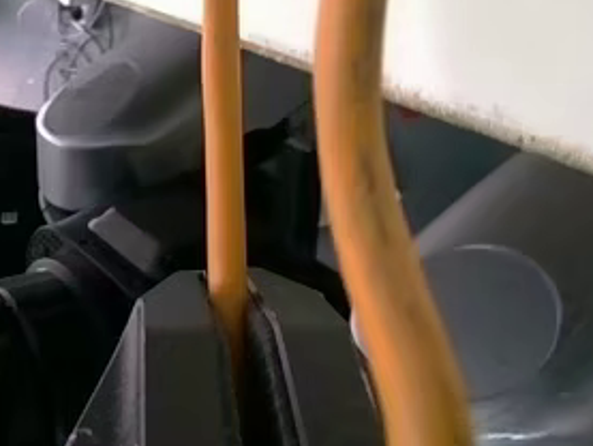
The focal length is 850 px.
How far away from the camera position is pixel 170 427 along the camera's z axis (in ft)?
0.213

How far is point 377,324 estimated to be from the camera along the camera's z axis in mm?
58

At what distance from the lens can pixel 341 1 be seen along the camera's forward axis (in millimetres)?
59

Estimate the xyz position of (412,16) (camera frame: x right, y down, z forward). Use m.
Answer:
(0.017, -0.031, 0.131)

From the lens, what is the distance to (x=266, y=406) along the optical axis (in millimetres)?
73

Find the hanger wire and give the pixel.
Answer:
(223, 28)

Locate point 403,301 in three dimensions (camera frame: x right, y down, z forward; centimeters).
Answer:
(0.7, 0.5, 5.8)

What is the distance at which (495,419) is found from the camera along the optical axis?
0.853 feet

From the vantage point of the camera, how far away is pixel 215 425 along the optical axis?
0.066m

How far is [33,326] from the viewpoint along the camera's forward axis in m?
0.197

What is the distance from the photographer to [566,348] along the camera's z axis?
0.867 feet
